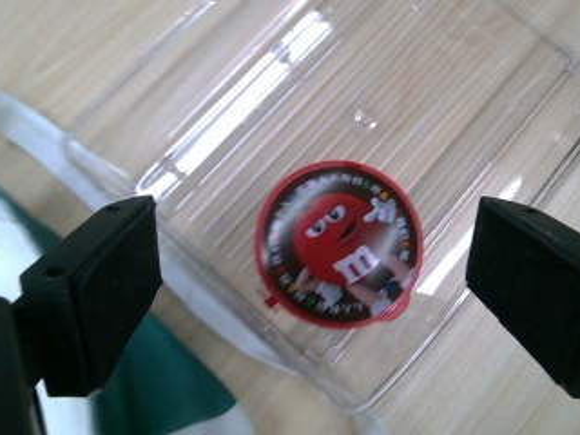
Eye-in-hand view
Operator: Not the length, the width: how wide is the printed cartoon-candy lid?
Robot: about 0.062 m
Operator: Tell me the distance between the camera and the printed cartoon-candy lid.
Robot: about 0.148 m
